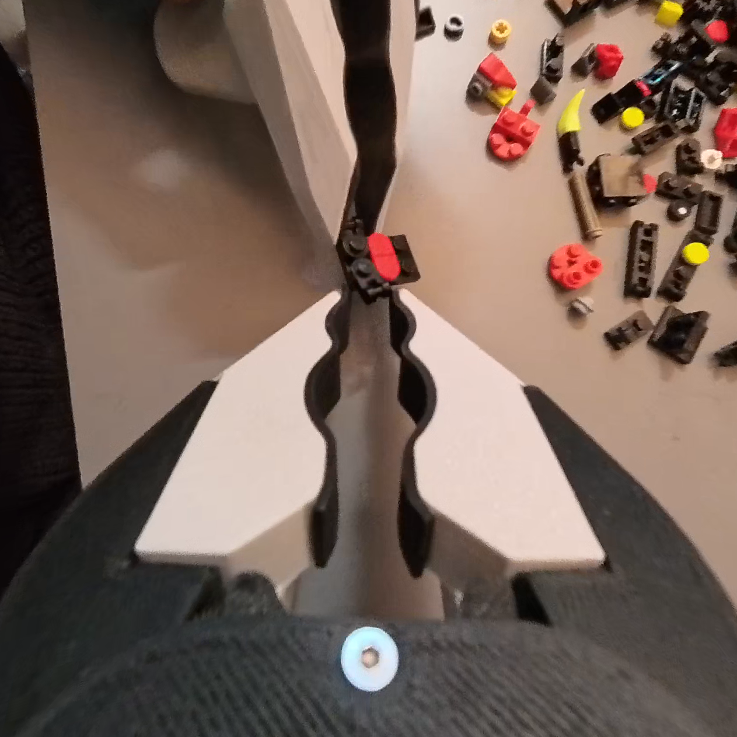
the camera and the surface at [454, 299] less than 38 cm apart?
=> yes
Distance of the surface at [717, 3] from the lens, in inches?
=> Looks like 7 in.
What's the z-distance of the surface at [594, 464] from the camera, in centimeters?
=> Maybe 8 cm.
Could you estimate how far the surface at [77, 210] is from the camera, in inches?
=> Approximately 6 in.
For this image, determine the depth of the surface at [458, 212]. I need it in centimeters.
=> The depth is 17 cm.
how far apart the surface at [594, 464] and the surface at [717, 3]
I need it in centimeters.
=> I'd say 22 cm.
